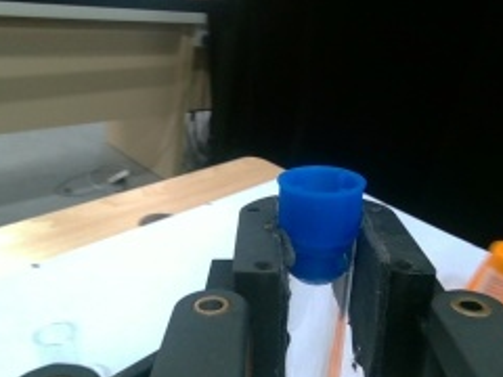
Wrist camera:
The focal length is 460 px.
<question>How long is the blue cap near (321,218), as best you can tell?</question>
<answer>0.025 metres</answer>
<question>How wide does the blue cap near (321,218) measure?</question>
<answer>0.016 metres</answer>
